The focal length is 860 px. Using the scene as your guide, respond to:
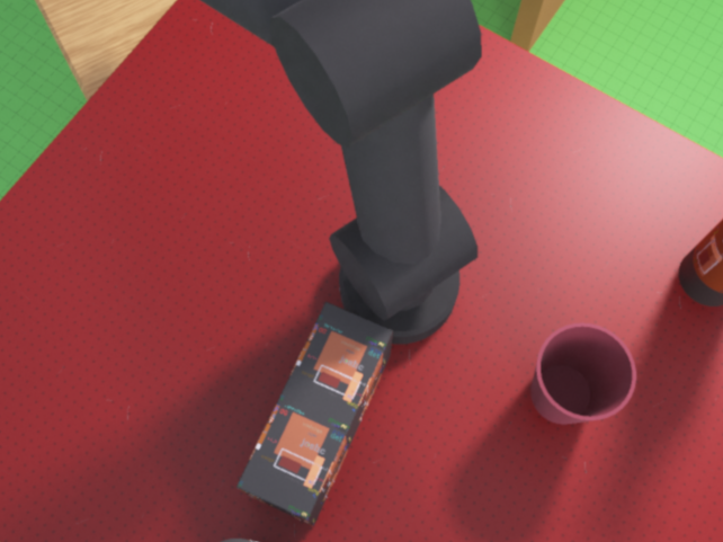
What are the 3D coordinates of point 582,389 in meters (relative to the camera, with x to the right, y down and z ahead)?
(0.203, 0.108, 0.788)

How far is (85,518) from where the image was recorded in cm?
75.6

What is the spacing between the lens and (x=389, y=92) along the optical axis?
0.477 m

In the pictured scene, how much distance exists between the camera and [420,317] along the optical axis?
30.69 inches

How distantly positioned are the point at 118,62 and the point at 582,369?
31.80 inches

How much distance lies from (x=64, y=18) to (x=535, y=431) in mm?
918

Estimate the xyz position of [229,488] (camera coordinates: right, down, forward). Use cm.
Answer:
(-11.8, 19.3, 76.4)

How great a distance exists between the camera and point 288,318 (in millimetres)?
816

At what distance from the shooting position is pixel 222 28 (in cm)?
92.3

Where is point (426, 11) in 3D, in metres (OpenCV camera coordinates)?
(0.036, -0.142, 0.470)

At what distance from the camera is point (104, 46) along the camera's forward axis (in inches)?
48.75

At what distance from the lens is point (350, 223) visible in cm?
70.4

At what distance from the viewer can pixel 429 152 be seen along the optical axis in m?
0.574

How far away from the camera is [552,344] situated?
2.395ft

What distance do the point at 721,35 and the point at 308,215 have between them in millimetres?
1300

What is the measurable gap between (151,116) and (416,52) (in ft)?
1.592
